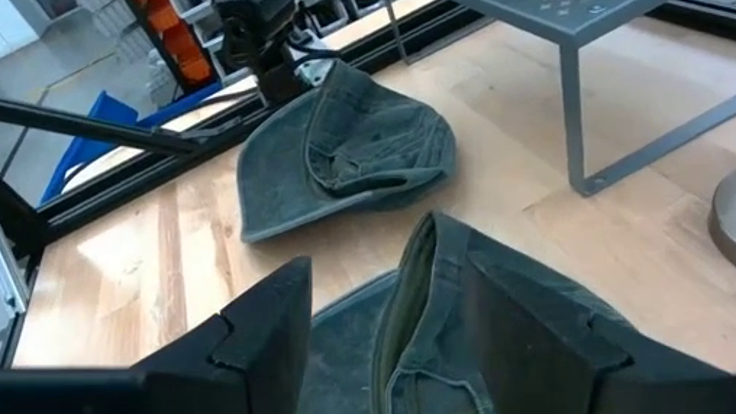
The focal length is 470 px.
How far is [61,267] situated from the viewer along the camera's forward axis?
0.521m

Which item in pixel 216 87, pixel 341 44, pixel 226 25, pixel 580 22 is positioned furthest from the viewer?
pixel 216 87

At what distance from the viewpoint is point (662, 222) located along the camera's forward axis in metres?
0.320

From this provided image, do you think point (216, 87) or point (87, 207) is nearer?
point (87, 207)

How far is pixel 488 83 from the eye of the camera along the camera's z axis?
1.655 feet

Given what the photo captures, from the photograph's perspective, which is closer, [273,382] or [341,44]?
[273,382]

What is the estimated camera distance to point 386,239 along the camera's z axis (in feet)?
1.279

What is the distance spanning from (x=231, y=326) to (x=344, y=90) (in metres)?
0.436

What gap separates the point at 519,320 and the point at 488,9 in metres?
0.305

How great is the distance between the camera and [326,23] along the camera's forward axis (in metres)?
2.177

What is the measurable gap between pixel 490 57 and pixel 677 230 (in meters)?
0.303

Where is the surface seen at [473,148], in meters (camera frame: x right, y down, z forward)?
(0.096, -0.055, 0.436)

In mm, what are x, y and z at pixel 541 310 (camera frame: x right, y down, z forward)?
(28, 17, 77)

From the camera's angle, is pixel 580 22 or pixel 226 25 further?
pixel 226 25

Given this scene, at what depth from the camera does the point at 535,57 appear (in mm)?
511

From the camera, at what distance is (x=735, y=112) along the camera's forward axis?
367 mm

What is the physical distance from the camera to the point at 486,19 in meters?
0.602

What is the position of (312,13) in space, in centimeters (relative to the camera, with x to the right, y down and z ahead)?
(-26.4, -91.0, 214.6)

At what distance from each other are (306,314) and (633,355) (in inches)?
2.21

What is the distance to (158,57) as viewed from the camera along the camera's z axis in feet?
8.253

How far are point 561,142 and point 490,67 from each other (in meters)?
0.159

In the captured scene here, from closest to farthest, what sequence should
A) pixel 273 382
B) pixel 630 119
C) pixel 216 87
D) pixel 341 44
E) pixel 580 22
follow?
1. pixel 273 382
2. pixel 580 22
3. pixel 630 119
4. pixel 341 44
5. pixel 216 87

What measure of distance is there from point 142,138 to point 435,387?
0.447 meters
